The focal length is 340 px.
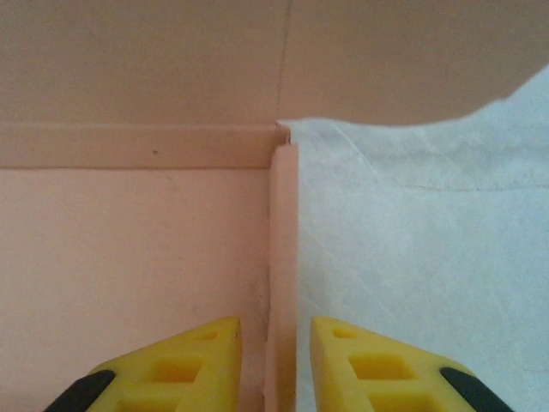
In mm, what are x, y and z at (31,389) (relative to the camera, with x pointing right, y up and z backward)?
(-85, -65, -119)

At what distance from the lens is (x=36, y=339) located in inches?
4.71

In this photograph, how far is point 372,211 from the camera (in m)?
0.129

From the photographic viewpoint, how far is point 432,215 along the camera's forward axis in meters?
0.130

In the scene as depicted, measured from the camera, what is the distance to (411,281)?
12.8 centimetres

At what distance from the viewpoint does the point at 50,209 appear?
0.401 feet

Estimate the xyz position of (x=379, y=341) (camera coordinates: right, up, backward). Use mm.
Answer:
(24, -30, -74)

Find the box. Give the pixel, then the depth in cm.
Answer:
[129,240], 12.3 cm

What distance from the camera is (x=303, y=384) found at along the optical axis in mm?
124

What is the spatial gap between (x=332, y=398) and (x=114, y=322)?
9.0 cm

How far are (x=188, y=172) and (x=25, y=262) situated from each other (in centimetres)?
6.7

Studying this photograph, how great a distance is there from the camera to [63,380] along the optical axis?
11.9 centimetres

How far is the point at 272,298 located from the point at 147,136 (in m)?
0.067

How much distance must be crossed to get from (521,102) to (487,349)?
0.324 feet

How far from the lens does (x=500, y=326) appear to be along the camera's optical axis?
0.129 metres
